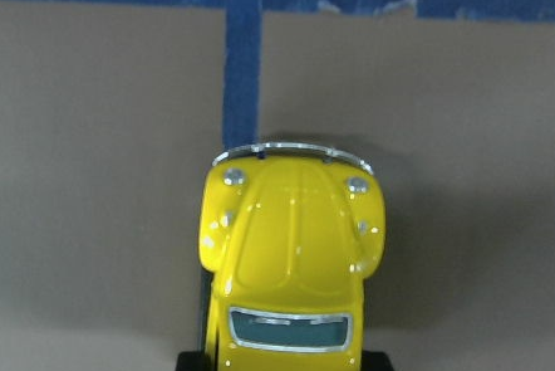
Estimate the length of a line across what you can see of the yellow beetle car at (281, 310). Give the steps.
True size ≈ 3.8 cm
Edges: (207, 310), (362, 310)
Size in pixels = 362 - 207 = 155 px
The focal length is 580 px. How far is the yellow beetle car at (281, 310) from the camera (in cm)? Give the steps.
Distance from the camera = focal length * true size / size in pixels = 580 * 3.8 / 155 = 14.2 cm
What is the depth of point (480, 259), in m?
0.173
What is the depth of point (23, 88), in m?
0.163
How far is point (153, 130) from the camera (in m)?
0.165
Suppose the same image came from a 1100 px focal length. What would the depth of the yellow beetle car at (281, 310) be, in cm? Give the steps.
Distance from the camera = focal length * true size / size in pixels = 1100 * 3.8 / 155 = 27.0 cm
